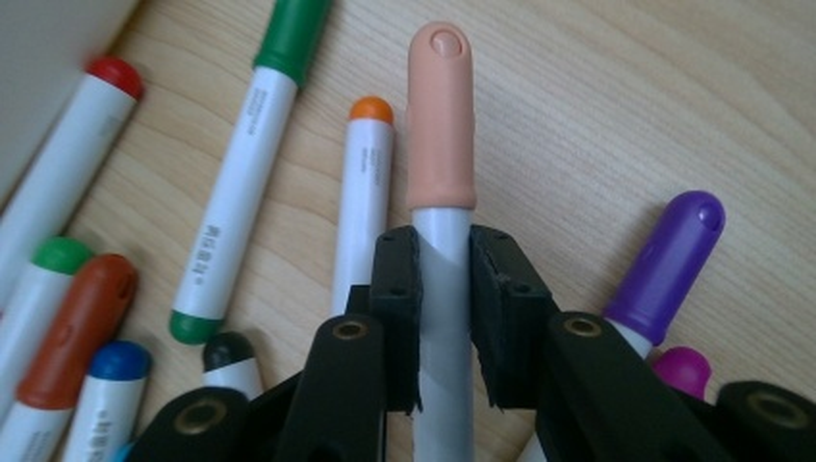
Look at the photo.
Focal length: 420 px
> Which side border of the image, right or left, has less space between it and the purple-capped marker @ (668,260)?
right
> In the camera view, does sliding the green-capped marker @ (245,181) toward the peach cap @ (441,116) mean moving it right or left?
right
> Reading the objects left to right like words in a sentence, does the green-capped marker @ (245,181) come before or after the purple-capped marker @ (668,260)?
before
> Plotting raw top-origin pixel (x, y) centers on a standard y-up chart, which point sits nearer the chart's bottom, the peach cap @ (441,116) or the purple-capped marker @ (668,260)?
the peach cap
